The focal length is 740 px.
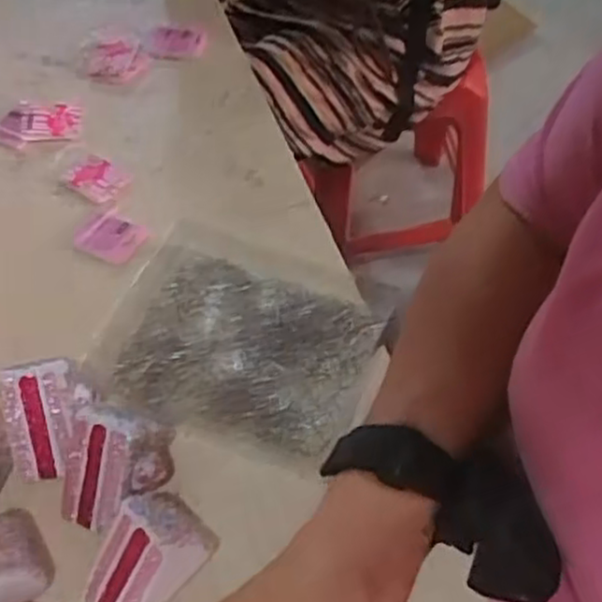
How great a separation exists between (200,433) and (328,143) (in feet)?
2.48

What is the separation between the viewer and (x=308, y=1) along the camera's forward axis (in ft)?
4.51

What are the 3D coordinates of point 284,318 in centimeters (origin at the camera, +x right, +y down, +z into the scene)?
(-1.5, 1.6, 66.4)

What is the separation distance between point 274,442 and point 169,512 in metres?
0.11

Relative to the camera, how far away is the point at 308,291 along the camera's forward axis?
68.4cm

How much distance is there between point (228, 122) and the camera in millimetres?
856

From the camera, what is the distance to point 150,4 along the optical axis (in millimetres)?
1083

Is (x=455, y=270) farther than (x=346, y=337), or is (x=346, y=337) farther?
(x=346, y=337)

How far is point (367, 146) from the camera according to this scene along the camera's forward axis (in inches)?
52.04

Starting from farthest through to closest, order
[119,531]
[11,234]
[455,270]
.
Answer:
[11,234], [119,531], [455,270]

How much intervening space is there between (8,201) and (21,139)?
10.2 centimetres

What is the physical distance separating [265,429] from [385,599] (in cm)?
30.5

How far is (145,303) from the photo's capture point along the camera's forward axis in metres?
0.67

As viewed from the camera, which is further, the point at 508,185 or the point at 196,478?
the point at 196,478

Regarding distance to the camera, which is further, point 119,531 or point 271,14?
point 271,14

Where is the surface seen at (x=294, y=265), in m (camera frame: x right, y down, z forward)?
(-0.006, -0.033, 0.704)

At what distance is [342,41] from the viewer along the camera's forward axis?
1.24m

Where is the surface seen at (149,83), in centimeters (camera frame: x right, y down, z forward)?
(-18.1, -25.9, 89.2)

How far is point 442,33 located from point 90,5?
0.57 metres

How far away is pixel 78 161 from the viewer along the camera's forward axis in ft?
2.62

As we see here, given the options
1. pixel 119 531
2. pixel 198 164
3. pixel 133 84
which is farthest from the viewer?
pixel 133 84

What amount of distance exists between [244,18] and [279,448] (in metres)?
1.06

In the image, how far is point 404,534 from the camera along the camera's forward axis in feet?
1.02
